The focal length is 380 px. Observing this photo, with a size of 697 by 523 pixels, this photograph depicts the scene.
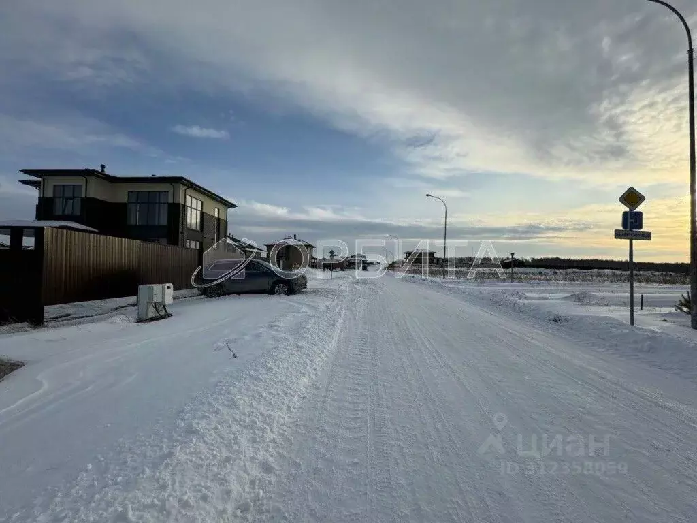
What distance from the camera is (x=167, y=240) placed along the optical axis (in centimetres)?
2642

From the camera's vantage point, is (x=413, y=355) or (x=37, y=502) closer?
(x=37, y=502)

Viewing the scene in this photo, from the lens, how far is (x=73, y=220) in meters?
25.7

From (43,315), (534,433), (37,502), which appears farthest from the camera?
(43,315)

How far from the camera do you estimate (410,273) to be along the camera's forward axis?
64.4 meters

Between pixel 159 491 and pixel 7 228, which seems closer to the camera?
pixel 159 491

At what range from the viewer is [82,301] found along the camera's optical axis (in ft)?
38.3

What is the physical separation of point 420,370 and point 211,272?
12876 millimetres

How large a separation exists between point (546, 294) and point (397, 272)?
4437cm

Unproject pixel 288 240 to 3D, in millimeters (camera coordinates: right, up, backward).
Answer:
(-8722, 3104, -55500)

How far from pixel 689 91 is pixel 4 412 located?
1525cm

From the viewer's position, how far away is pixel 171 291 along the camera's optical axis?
11297 mm

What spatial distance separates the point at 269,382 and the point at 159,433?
1761 mm

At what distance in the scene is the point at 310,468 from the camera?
3295mm

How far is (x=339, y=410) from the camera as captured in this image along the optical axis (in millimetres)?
4551

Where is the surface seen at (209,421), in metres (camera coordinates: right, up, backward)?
(-1.43, -1.66, -3.97)

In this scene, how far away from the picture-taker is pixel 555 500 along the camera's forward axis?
291 cm

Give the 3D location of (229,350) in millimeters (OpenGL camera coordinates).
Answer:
(-2196, -1642, -7086)

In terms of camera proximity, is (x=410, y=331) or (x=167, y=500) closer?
(x=167, y=500)

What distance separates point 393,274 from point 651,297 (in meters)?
42.7

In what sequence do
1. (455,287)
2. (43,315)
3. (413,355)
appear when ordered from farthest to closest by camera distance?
(455,287), (43,315), (413,355)

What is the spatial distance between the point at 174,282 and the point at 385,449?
16.6 meters

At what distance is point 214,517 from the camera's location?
267 cm
